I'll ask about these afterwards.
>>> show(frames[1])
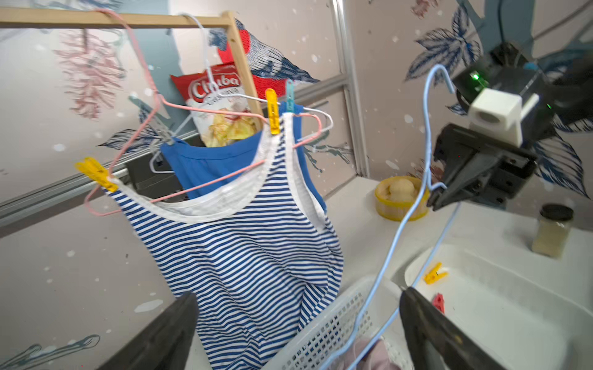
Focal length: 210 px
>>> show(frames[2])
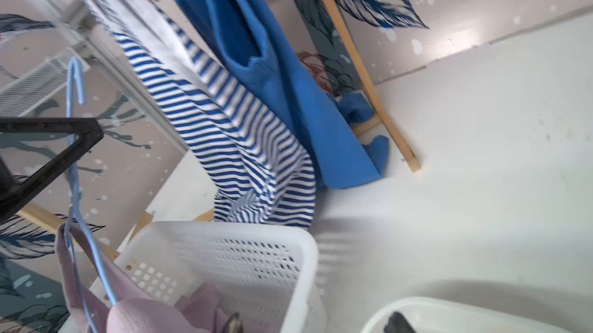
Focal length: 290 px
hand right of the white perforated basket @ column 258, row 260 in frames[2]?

yes

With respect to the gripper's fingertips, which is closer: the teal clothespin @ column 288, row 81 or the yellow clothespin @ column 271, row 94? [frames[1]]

the yellow clothespin

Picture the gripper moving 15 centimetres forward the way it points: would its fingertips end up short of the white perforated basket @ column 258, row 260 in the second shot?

yes

